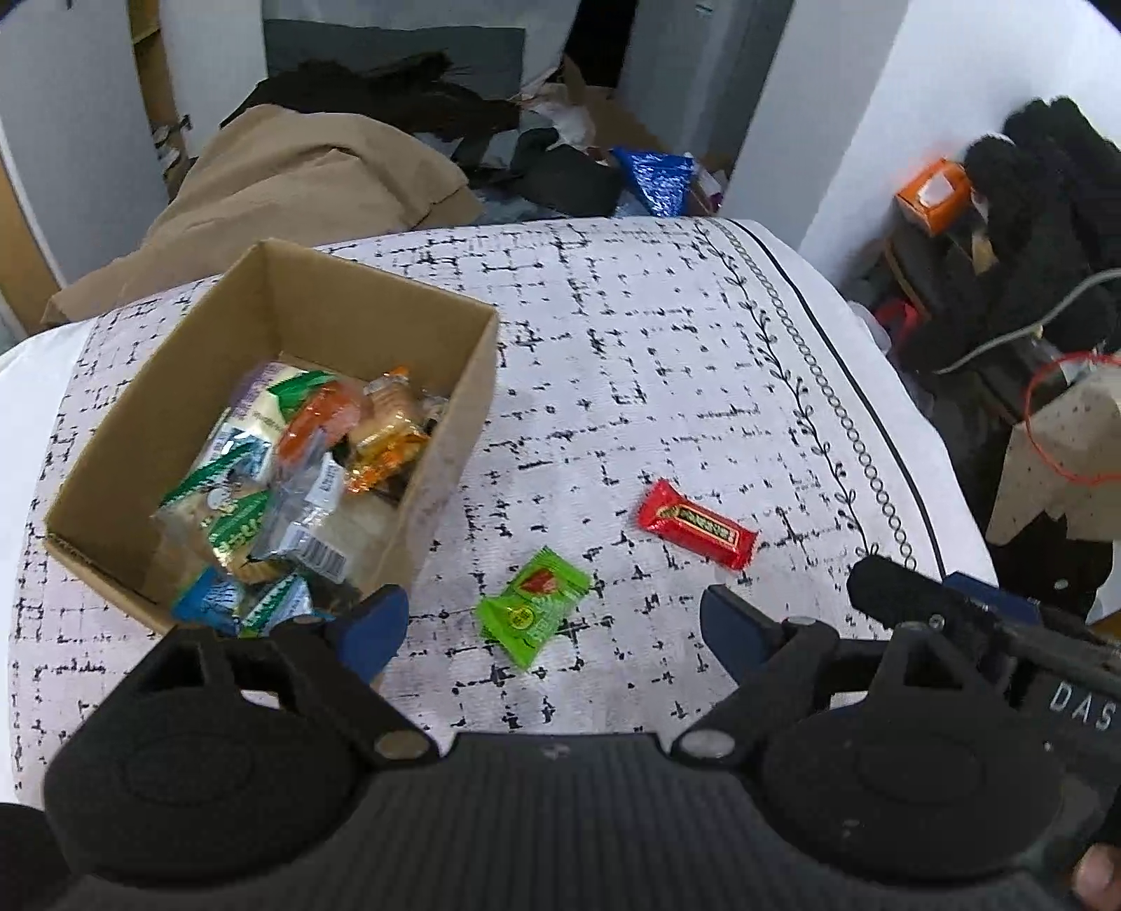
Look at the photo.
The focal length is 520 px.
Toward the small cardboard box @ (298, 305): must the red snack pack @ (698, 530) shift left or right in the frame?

left

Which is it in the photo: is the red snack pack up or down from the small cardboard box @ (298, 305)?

down

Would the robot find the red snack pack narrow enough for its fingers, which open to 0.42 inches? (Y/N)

N

